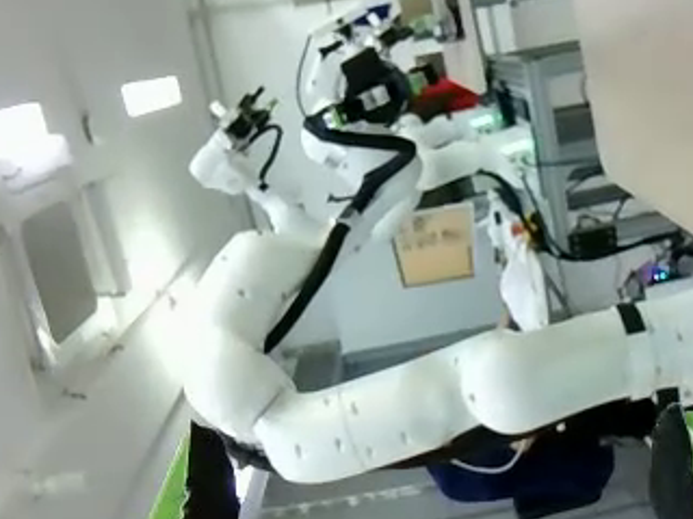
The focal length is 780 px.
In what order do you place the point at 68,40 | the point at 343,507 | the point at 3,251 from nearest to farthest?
the point at 3,251 < the point at 68,40 < the point at 343,507

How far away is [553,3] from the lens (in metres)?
2.832

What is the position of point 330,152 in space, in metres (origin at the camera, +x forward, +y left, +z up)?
(0.981, 0.021, 0.133)

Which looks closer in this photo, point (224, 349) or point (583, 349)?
point (583, 349)

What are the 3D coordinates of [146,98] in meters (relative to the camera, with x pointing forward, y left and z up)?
(4.324, 1.143, 0.896)

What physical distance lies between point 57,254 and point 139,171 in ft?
3.571

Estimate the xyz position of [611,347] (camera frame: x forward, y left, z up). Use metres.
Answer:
(0.860, -0.299, -0.103)

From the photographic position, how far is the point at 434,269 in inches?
132.46

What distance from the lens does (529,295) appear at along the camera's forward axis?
2.507m

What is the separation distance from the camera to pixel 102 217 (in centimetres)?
354.5

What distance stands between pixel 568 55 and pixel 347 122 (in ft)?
5.133

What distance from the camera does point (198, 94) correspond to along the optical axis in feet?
17.144

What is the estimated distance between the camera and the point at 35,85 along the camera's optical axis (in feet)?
10.189

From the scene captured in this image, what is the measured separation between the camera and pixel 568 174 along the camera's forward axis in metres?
2.302

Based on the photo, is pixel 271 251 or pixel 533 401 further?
pixel 271 251

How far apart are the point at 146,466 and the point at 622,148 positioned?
297.7 cm

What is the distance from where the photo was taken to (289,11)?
17.173ft

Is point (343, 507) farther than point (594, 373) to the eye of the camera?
Yes

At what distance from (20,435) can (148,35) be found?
109.01 inches

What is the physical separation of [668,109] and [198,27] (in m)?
4.943

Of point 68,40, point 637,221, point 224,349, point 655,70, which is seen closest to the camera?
point 655,70

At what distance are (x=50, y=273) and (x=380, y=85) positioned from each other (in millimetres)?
2365

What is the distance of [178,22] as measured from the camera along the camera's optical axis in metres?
5.058
